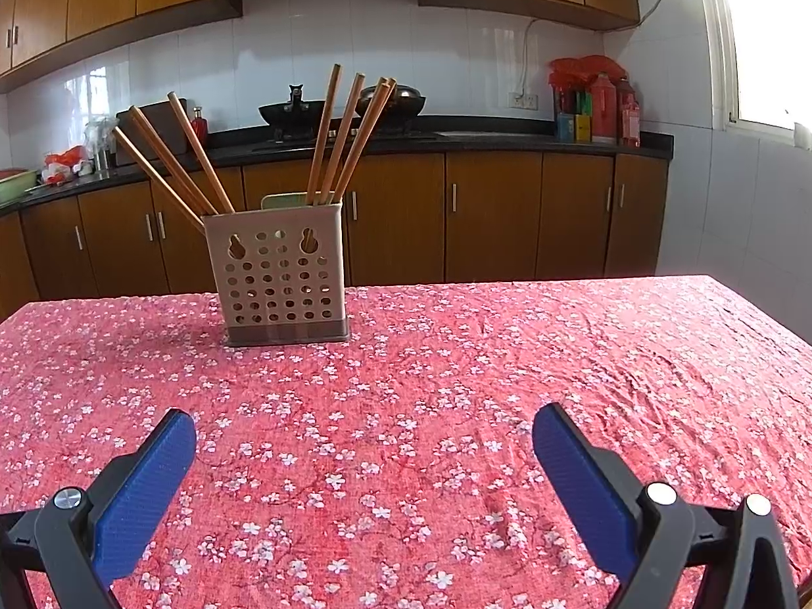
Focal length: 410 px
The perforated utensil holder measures 129 millimeters across.
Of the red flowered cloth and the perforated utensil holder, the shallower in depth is the red flowered cloth.
